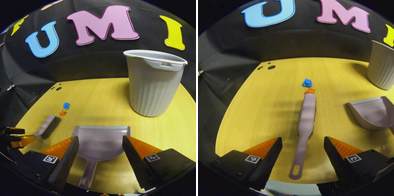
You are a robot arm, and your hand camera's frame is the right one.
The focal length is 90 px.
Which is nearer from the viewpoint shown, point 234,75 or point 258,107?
point 258,107

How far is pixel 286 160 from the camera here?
17.4 centimetres

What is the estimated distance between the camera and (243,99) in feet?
1.166

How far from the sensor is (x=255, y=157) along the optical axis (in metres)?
0.069

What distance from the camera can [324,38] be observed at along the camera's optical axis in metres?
0.422

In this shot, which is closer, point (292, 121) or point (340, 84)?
point (292, 121)

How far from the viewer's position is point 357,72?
0.405 metres

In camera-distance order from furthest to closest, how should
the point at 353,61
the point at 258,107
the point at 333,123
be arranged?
the point at 353,61, the point at 258,107, the point at 333,123

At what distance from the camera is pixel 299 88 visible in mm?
357

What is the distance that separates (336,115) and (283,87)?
249 mm

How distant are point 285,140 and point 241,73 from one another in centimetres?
73.5

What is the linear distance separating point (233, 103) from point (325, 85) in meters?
0.438

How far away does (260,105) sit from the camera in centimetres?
31.5

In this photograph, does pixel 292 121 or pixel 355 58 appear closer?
pixel 292 121

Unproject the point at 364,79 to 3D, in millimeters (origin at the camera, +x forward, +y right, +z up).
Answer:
(359, 376, 118)

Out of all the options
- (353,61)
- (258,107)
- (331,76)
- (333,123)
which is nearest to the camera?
(333,123)

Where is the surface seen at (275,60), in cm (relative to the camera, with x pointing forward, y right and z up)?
(63.2, -17.3, 34.2)

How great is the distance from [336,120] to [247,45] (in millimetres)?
787

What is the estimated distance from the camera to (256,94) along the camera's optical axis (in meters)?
0.364

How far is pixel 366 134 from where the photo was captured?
0.180m

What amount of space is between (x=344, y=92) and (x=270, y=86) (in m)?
0.328

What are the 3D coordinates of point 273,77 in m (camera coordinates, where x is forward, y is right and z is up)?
(0.444, -0.121, 0.126)

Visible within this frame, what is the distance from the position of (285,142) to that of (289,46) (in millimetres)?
636
